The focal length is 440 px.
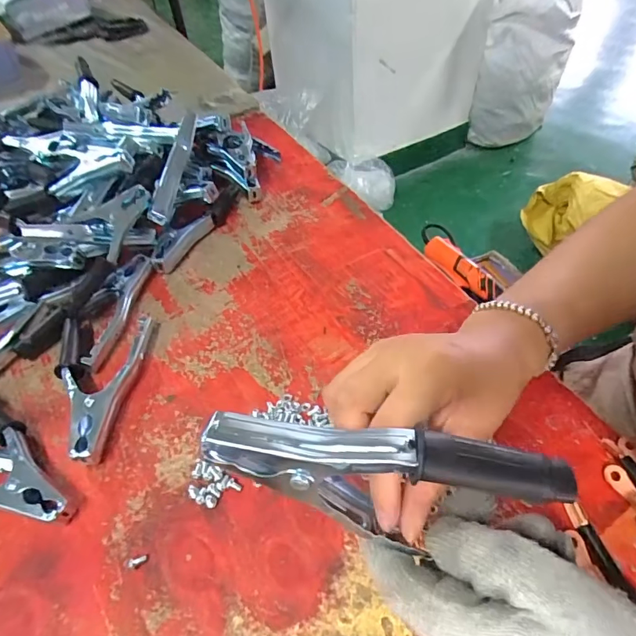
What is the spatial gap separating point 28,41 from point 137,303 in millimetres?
1019

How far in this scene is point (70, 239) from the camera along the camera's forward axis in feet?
1.39

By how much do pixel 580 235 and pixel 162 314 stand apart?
369 mm

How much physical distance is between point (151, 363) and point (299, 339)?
0.14m

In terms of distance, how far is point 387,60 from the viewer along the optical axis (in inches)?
68.95

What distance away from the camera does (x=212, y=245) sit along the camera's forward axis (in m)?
0.51

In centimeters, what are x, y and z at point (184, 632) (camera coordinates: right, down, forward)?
(-8.2, 19.3, 27.2)

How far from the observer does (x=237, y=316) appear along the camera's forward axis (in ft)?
1.43

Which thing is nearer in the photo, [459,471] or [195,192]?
[459,471]

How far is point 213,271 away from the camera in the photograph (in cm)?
47.8

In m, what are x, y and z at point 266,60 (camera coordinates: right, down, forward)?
(-0.261, -1.297, 2.230)

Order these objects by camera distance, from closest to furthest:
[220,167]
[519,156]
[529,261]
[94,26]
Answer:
1. [220,167]
2. [94,26]
3. [529,261]
4. [519,156]

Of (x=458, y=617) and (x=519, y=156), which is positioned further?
(x=519, y=156)

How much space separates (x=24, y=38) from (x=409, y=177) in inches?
59.92

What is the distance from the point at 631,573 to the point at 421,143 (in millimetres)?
2013

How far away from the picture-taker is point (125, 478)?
1.103 feet

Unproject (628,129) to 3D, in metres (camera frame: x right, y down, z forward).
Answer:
(1.581, -0.960, 2.261)

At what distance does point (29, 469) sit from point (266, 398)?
18.1 cm

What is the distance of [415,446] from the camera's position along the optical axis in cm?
17.4

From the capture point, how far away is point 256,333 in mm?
419

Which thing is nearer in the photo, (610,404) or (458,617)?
(458,617)

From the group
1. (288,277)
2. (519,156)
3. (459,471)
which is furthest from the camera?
(519,156)

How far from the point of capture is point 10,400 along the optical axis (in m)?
0.39
